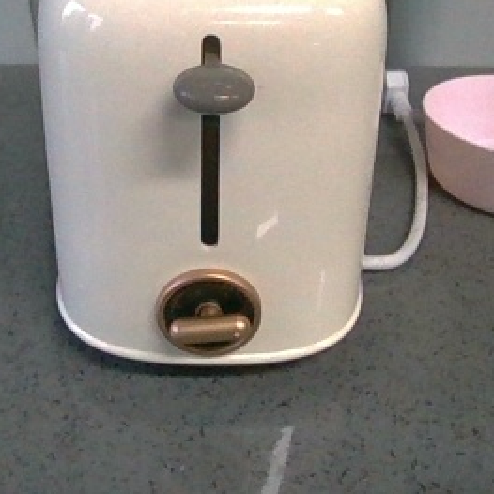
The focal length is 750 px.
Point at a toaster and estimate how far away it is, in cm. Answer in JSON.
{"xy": [213, 79], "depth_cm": 21.8}
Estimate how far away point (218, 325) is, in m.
0.268
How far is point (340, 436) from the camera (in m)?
0.281
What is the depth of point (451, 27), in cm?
60.7
